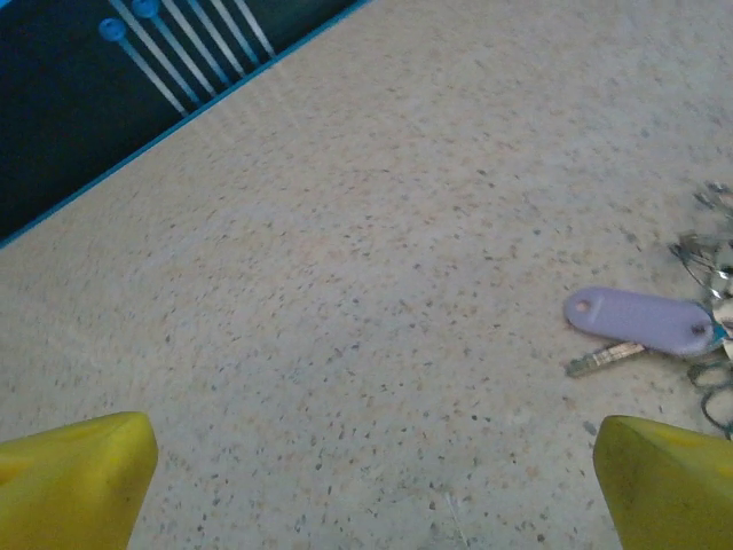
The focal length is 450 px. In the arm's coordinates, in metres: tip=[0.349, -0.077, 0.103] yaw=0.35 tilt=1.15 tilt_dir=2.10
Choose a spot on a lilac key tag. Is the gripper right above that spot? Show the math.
Lilac key tag: pixel (641, 320)
Going straight down, the gripper lands at: (468, 508)
Error right in the image ≈ 0.075 m
Error up in the image ≈ 0.060 m
Image right, in the arm's axes = (cos(yaw), sin(yaw)) = (cos(0.35), sin(0.35)) = (0.939, 0.343)
Image up, in the arm's axes = (-sin(yaw), cos(yaw)) = (-0.343, 0.939)
Move = error right * image right + error up * image up = 0.075 * (0.939, 0.343) + 0.060 * (-0.343, 0.939) = (0.050, 0.082) m
Target = tip + move = (0.349, -0.077) + (0.050, 0.082) = (0.399, 0.005) m
Distance to move = sqrt(0.050^2 + 0.082^2) = 0.096 m
Lined up (within 0.02 m)? 0.096 >= 0.02, so no
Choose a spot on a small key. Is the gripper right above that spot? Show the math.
Small key: pixel (604, 356)
Going straight down, the gripper lands at: (468, 508)
Error right in the image ≈ 0.059 m
Error up in the image ≈ 0.049 m
Image right, in the arm's axes = (cos(yaw), sin(yaw)) = (cos(0.35), sin(0.35)) = (0.939, 0.343)
Image up, in the arm's axes = (-sin(yaw), cos(yaw)) = (-0.343, 0.939)
Move = error right * image right + error up * image up = 0.059 * (0.939, 0.343) + 0.049 * (-0.343, 0.939) = (0.039, 0.066) m
Target = tip + move = (0.349, -0.077) + (0.039, 0.066) = (0.388, -0.011) m
Distance to move = sqrt(0.039^2 + 0.066^2) = 0.077 m
Lined up (within 0.02 m)? 0.077 >= 0.02, so no
